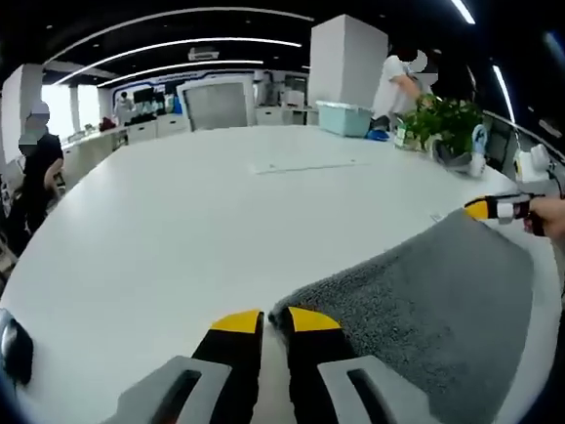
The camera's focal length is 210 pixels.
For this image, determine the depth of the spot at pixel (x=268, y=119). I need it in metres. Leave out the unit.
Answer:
2.485
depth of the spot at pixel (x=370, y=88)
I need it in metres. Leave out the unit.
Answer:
2.918
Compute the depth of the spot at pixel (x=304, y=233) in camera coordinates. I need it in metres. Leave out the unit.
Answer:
0.217
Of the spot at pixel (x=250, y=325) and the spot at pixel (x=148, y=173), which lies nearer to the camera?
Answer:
spot at pixel (x=250, y=325)
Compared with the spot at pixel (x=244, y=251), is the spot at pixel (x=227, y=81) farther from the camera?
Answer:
yes
